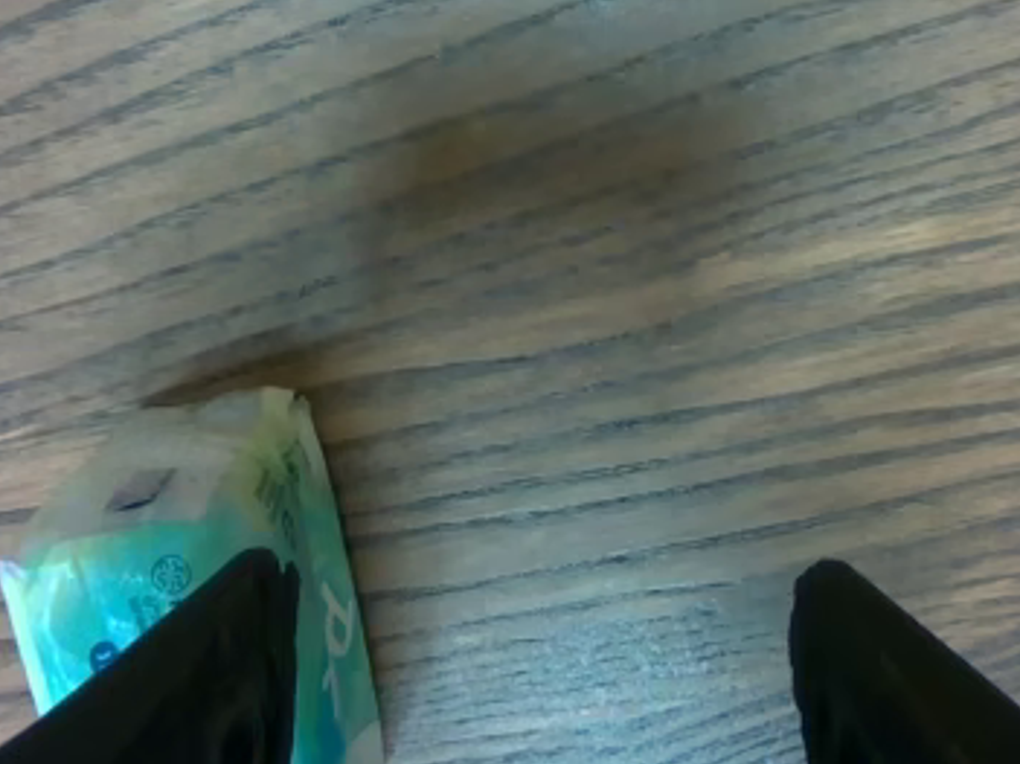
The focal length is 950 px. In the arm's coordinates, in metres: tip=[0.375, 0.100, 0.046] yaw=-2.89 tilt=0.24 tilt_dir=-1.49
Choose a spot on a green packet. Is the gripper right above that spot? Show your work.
Green packet: pixel (201, 486)
Where the gripper would land: (556, 421)
Error right in the picture ≈ -0.042 m
Error up in the picture ≈ 0.005 m, ignoring height (the point only appears below the landing spot because of the viewpoint)
Picture right, in the arm's axes = (cos(yaw), sin(yaw)) = (cos(-2.89), sin(-2.89)) = (-0.969, -0.249)
Picture up, in the arm's axes = (-sin(yaw), cos(yaw)) = (0.249, -0.969)
Move = error right × picture right + error up × picture up = -0.042 × (-0.969, -0.249) + 0.005 × (0.249, -0.969) = (0.042, 0.006) m
Goal = tip + move = (0.375, 0.100) + (0.042, 0.006) = (0.417, 0.106) m
Length of the move = √(0.042² + 0.006²) = 0.042 m
Lined up (within 0.02 m)? 0.042 ≥ 0.02, so no
